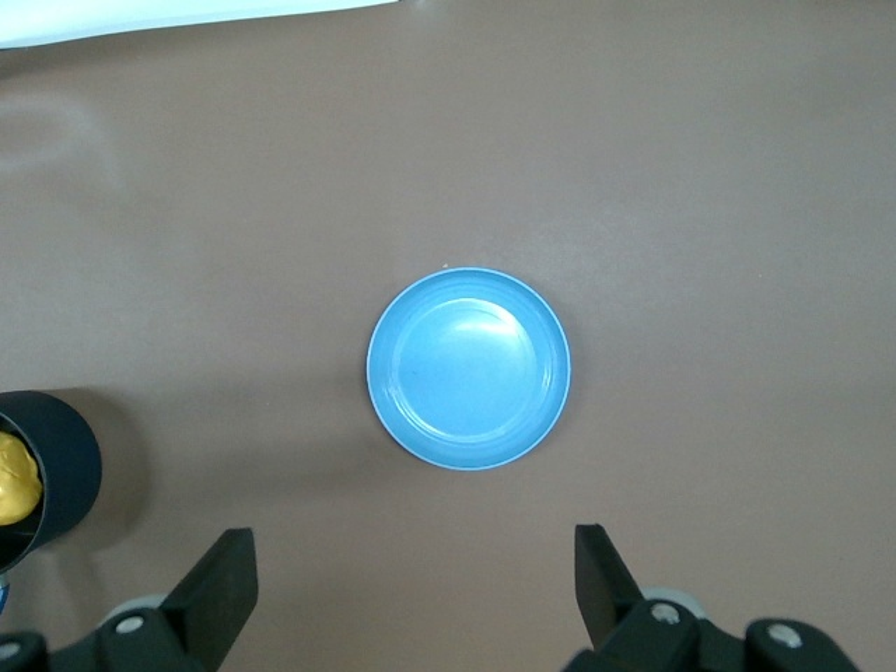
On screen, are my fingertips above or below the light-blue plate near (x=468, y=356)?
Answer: Below.
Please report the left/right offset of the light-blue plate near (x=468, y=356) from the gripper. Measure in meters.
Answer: Right 0.031 m.
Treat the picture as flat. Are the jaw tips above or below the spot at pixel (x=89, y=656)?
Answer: Above.
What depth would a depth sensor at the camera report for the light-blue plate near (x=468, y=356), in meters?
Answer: Around 0.543 m.
